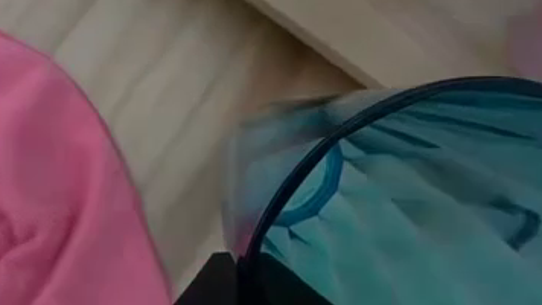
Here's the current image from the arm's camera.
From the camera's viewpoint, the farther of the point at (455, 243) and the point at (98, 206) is the point at (98, 206).
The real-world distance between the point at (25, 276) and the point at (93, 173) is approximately 71 millimetres.
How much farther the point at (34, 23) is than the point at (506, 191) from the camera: 164 millimetres.
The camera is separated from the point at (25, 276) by 256 millimetres.
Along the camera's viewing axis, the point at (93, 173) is 284 millimetres out.
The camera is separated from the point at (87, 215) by 275 millimetres.
